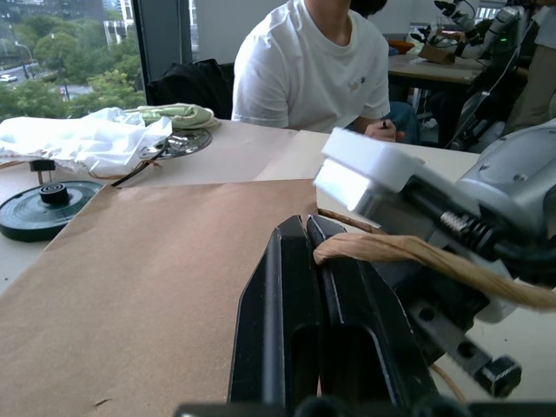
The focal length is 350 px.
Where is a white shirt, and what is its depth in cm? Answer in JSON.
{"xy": [300, 82], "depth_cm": 81.7}
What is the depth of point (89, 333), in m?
0.152
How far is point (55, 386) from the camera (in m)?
0.135
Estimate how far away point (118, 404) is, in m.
0.124
